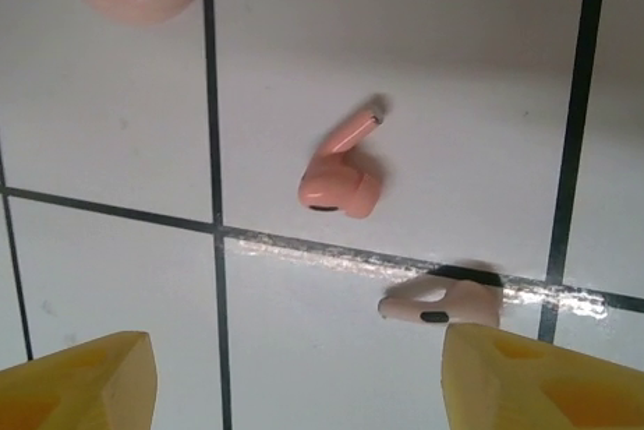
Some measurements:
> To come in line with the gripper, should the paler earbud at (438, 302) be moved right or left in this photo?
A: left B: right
A
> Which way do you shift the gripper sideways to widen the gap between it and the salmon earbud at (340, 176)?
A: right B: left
B
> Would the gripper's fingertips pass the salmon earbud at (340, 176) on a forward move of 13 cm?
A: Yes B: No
A
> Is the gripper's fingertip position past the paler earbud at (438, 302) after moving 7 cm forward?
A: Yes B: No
A
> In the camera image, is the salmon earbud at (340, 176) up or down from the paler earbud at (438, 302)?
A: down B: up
B
